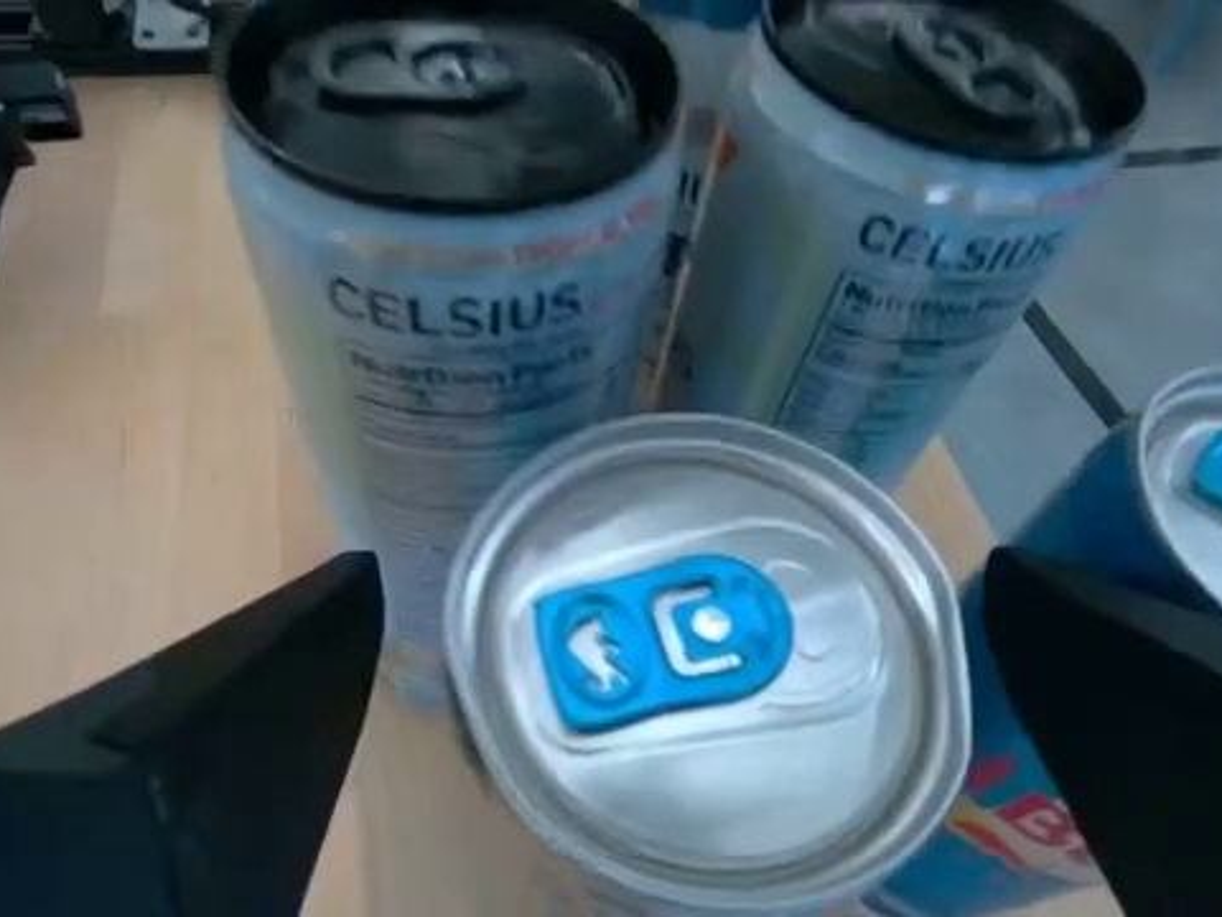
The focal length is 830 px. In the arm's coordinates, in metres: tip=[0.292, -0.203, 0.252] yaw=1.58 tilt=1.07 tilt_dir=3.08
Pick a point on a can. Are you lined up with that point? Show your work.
Can: pixel (706, 648)
Where the gripper would land, going straight down: (675, 597)
Offset right in the image ≈ -0.002 m
Offset up in the image ≈ -0.019 m
Image right, in the arm's axes = (cos(yaw), sin(yaw)) = (cos(1.58), sin(1.58)) = (-0.009, 1.000)
Image up, in the arm's axes = (-sin(yaw), cos(yaw)) = (-1.000, -0.009)
Move = offset right × image right + offset up × image up = -0.002 × (-0.009, 1.000) + (-0.019) × (-1.000, -0.009) = (0.019, -0.002) m
New position = tip + move = (0.292, -0.203) + (0.019, -0.002) = (0.311, -0.205) m
Length of the move = √(0.019² + (-0.002)²) = 0.019 m
Lined up (within 0.02 m)? 0.019 < 0.02, so yes
